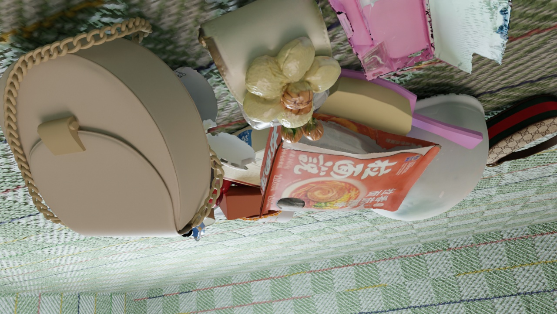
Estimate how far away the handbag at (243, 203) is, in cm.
81.9
